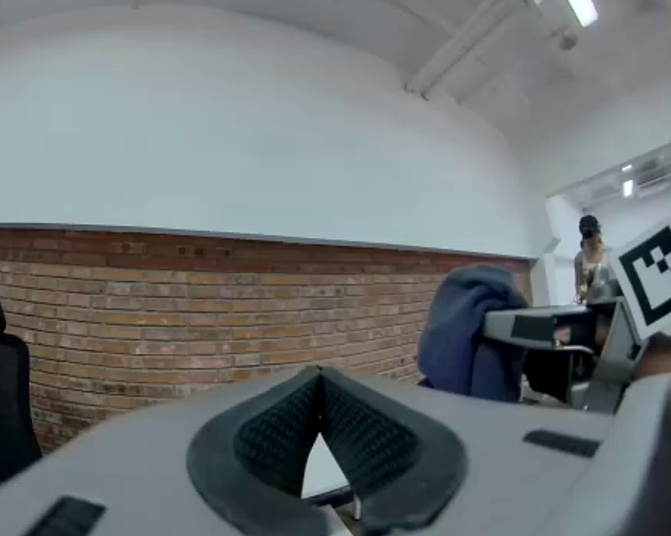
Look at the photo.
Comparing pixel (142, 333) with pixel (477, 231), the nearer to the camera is pixel (142, 333).
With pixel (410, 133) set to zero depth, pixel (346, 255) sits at -0.25 metres.
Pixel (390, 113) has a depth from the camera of 1.40 metres.
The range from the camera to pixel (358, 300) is 1.20 metres.
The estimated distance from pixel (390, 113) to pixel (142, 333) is 1.91 metres.
